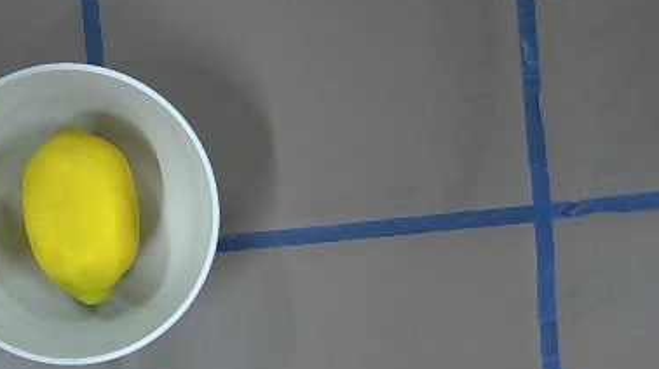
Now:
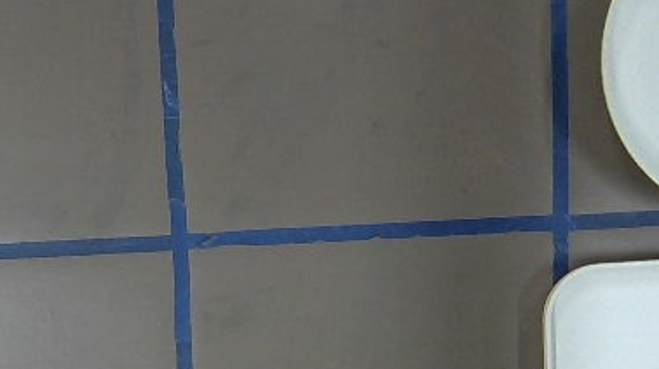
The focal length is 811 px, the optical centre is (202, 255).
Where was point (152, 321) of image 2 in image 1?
[513, 300]
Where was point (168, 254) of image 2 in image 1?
[530, 227]
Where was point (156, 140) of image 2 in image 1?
[514, 102]
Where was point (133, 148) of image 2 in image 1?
[489, 113]
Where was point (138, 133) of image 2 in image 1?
[495, 95]
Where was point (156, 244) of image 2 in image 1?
[516, 216]
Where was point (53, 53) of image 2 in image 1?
[401, 15]
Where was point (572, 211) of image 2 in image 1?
out of view
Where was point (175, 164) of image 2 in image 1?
[536, 127]
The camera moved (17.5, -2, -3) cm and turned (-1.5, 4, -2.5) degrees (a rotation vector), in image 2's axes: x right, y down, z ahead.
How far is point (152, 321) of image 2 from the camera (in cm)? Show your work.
Same point in image 1: (513, 300)
Lens distortion: small
Without the rotation = (513, 300) rotated by (1.5, -4, 2.5) degrees = (448, 290)
Shift in x = 448 − 152 = 296 px
Pixels from centre = 448 − 202 = 246 px
Depth = (focal length × move right − pixels from centre × move ahead) / shift = (811 × 17.5 − 246 × (-3)) / 296 = (14192.5 − (-738)) / 296 = 14930.5 / 296 = 50.4 cm
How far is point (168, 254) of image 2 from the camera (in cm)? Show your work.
Same point in image 1: (530, 227)
Lens distortion: small
Without the rotation = (530, 227) rotated by (1.5, -4, 2.5) degrees = (467, 219)
Shift in x = 467 − 168 = 299 px
Pixels from centre = 467 − 202 = 265 px
Depth = (focal length × move right − pixels from centre × move ahead) / shift = (811 × 17.5 − 265 × (-3)) / 299 = (14192.5 − (-795)) / 299 = 14987.5 / 299 = 50.1 cm
